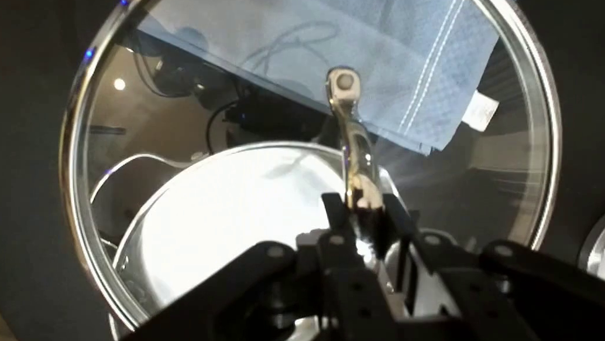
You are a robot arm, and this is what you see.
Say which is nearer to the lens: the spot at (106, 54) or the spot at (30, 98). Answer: the spot at (106, 54)
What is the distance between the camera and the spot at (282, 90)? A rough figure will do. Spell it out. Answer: forty-two centimetres
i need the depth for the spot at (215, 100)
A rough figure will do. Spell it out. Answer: forty centimetres
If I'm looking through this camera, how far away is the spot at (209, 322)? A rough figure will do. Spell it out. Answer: nine centimetres
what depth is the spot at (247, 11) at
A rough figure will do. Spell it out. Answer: thirty-eight centimetres
